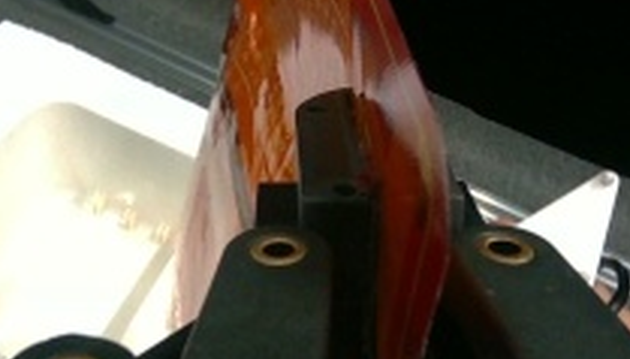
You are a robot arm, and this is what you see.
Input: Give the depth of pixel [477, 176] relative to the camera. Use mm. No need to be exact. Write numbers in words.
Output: one thousand three hundred fifty-nine millimetres
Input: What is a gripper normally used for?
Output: It is used for grasping and holding objects so they can be moved.
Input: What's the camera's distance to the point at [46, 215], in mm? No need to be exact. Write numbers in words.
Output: four hundred thirty-five millimetres
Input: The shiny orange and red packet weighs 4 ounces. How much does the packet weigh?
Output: The packet weighs 4 ounces.
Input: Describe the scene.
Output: A dark gripper is in the foreground with a shiny, plastic-looking packet in orange and red between its jaws. Behind it are a bright white object on the left, a smaller white corner on the right and a grey surface. The upper right of the view is very dark.
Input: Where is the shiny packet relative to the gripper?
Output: The shiny packet is between the jaws of the gripper.
